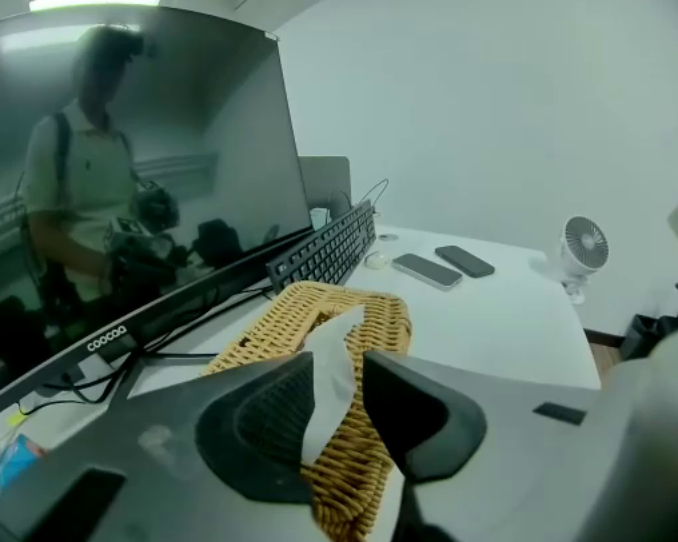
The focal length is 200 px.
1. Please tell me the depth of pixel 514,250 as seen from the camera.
Around 47.7 centimetres.
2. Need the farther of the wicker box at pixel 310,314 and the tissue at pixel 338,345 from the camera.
The wicker box.
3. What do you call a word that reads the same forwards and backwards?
A word that reads the same in both directions is called a palindrome.
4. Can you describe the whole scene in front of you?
A white desk stands against a pale wall, with a large dark monitor on the left that reflects a person. A black keyboard, two phone-like devices, a small white fan and a tan woven box with a white tissue are on or around the desk. The dark jaws of a gripper are in the foreground, close to the tissue.
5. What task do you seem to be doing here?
Pulling a tissue from a woven box
